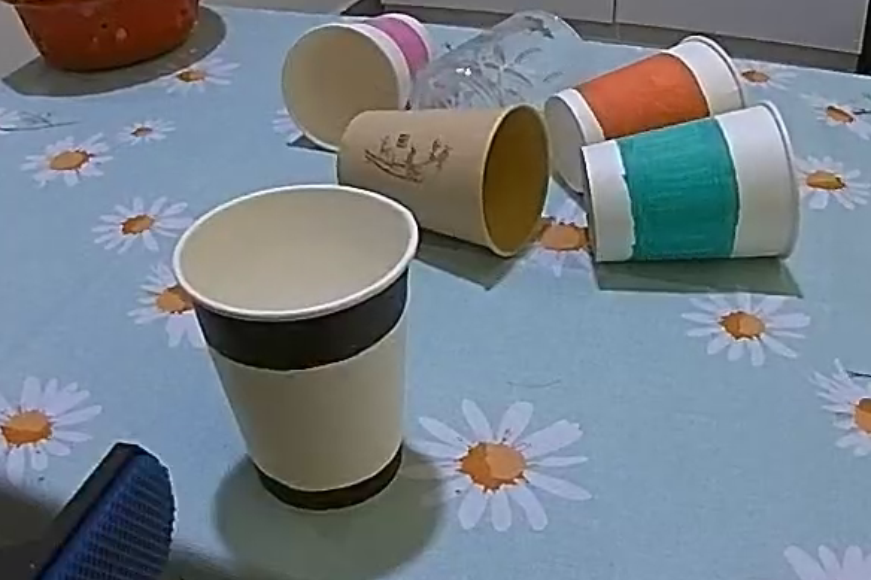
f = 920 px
### If the black-banded paper cup at pixel x=299, y=279 and the tan cup at pixel x=472, y=172 are sorted by x with reverse=False, which ends up last, the tan cup at pixel x=472, y=172 or the black-banded paper cup at pixel x=299, y=279?
the tan cup

### In pixel coordinates, is x of the black-banded paper cup at pixel x=299, y=279 minus x of the tan cup at pixel x=472, y=172 negative or positive?
negative

